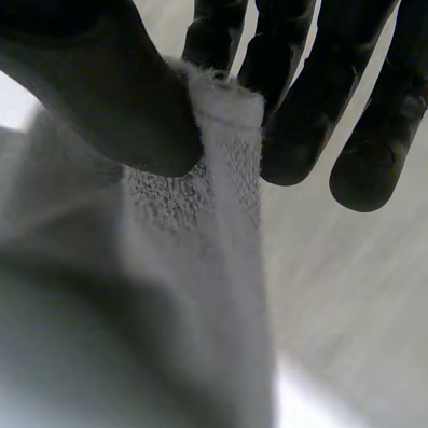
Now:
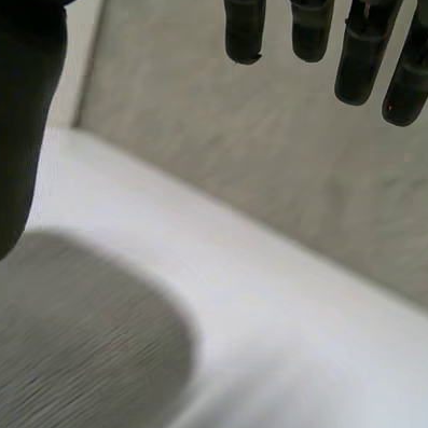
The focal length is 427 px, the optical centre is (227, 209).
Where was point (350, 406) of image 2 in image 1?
out of view
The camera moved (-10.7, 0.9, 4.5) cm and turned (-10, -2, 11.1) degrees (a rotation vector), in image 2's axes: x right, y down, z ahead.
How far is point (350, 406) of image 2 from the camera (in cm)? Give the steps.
In image 1: out of view, so can't triangulate
Estimated depth ≈ 39.9 cm
